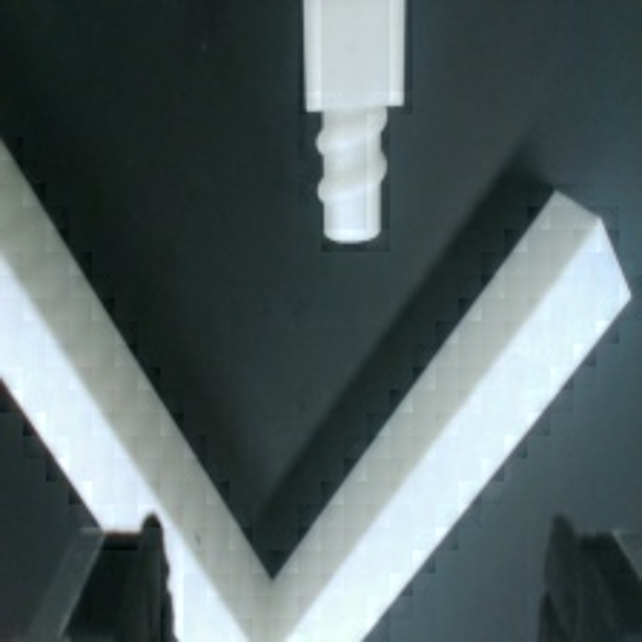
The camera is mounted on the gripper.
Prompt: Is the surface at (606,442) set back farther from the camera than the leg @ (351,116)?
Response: Yep

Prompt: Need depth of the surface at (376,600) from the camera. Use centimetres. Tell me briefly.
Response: From the lens, the surface at (376,600) is about 17 centimetres away.

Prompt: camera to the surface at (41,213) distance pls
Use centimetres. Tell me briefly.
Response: The estimated depth of the surface at (41,213) from the camera is 16 centimetres.

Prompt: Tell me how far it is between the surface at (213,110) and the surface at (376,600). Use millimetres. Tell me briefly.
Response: distance from the surface at (213,110) to the surface at (376,600) is roughly 120 millimetres

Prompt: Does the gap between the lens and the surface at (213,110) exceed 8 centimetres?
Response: Yep

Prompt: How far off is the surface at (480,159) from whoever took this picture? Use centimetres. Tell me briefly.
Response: The surface at (480,159) sits 17 centimetres from the camera.

